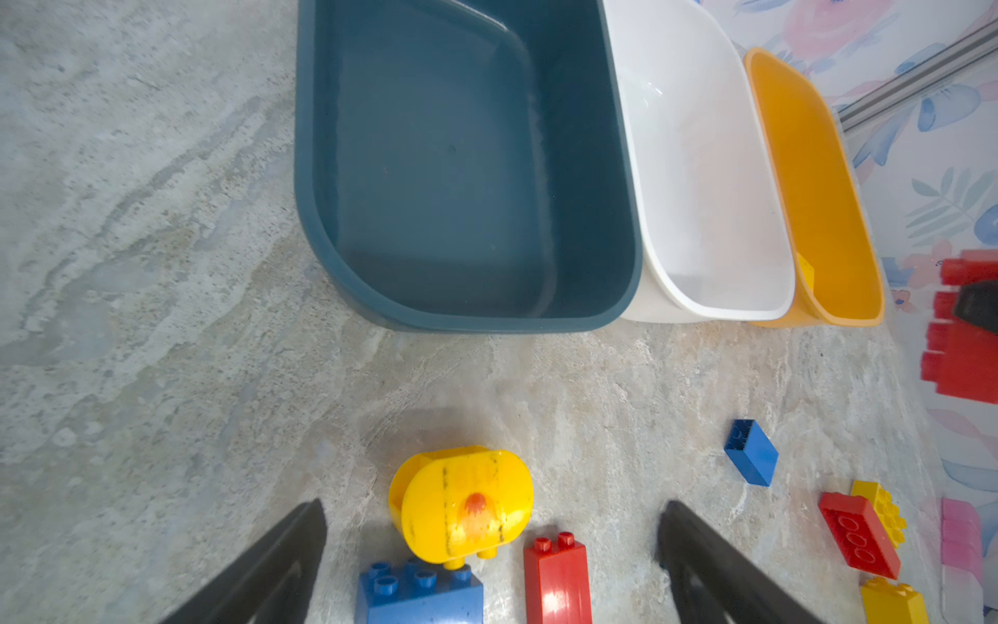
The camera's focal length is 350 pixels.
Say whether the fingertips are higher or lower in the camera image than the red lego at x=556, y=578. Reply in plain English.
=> In the camera image, the fingertips appear higher than the red lego at x=556, y=578.
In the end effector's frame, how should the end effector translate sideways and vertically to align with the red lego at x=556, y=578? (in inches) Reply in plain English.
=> The in-plane displacement from the gripper axis to the red lego at x=556, y=578 amounts to 1.4 inches right and 4.2 inches down.
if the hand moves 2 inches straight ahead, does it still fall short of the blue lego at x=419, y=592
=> nope
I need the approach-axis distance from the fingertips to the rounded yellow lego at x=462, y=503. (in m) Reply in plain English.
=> Looking down the gripper's axis, the fingertips are behind the rounded yellow lego at x=462, y=503 by 0.042 metres.
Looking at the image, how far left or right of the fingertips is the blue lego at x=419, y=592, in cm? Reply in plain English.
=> The lateral move that lines the hand up with the blue lego at x=419, y=592 is 2.8 centimetres left.
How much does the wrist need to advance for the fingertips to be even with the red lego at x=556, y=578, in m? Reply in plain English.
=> Depth-wise, along the approach, the red lego at x=556, y=578 lies in front of the fingers by 0.045 metres.
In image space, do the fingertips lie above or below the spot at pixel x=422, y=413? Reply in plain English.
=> In the picture, the fingertips are below the spot at pixel x=422, y=413.
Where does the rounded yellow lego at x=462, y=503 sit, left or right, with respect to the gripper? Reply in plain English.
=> From the hand's current position, the rounded yellow lego at x=462, y=503 is to the left.
